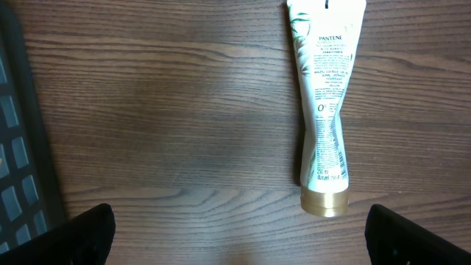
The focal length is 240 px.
[INFO] the white Pantene tube camera distance: 8.7 inches
[INFO] TCP aim correction toward the white Pantene tube: Right 3.3 inches / up 2.7 inches
